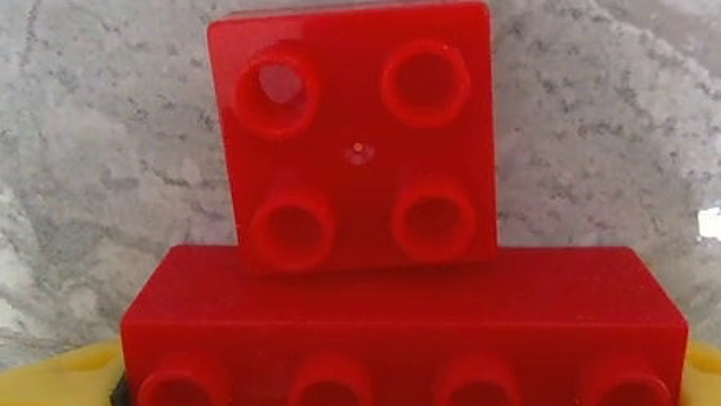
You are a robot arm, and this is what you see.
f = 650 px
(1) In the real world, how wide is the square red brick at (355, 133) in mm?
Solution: 31 mm.
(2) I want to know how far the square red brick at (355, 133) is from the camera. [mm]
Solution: 74 mm.
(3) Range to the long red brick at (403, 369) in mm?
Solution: 72 mm.
